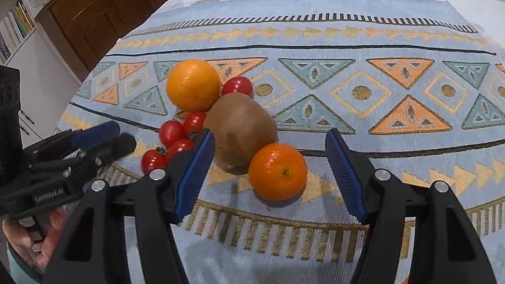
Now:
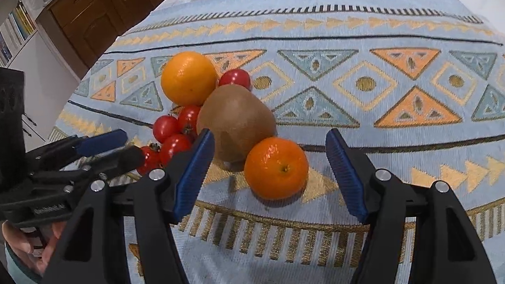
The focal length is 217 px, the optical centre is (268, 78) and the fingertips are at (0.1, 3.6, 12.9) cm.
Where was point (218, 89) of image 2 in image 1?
[223, 97]
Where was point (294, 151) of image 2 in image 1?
[294, 155]
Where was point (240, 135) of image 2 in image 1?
[244, 141]
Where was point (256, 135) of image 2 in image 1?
[259, 141]
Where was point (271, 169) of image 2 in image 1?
[274, 172]
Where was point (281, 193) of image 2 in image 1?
[282, 194]
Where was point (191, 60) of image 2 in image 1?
[196, 68]
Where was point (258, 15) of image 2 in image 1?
[258, 22]
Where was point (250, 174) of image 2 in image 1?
[253, 176]
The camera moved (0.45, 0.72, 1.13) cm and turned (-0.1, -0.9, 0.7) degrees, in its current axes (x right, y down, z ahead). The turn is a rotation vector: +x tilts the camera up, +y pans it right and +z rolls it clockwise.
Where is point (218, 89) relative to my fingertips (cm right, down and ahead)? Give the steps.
Same point in image 1: (223, 97)
Lens distortion: small
Without the rotation = (223, 97) rotated by (0.1, 0.9, -0.7) degrees = (227, 97)
Disparity in x = 227 - 218 = 9 px, too small to triangulate
Estimated depth: about 16.3 cm
Right of the camera = (x - centre x) * depth / focal length = (218 - 268) * 16.3 / 217 = -3.8 cm
Down from the camera = (y - centre y) * depth / focal length = (89 - 78) * 16.3 / 217 = 0.8 cm
From the fingertips = (right, down, depth) - fingertips = (-3.8, 0.8, 16.3) - (0.1, 3.6, 12.9) = (-3.9, -2.8, 3.4) cm
If I closed now, would that point be between the fingertips? no
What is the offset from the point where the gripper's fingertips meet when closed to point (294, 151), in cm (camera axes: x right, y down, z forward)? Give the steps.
Same point in image 1: (294, 155)
Lens distortion: small
Without the rotation = (294, 155) rotated by (0.1, 0.9, -0.7) degrees = (298, 154)
Disparity in x = 298 - 294 = 4 px, too small to triangulate
Estimated depth: about 13.0 cm
Right of the camera = (x - centre x) * depth / focal length = (294 - 268) * 13.0 / 217 = 1.6 cm
Down from the camera = (y - centre y) * depth / focal length = (151 - 78) * 13.0 / 217 = 4.4 cm
From the fingertips = (right, down, depth) - fingertips = (1.6, 4.4, 13.0) - (0.1, 3.6, 12.9) = (1.5, 0.8, 0.1) cm
If I closed now, would that point be between the fingertips? yes
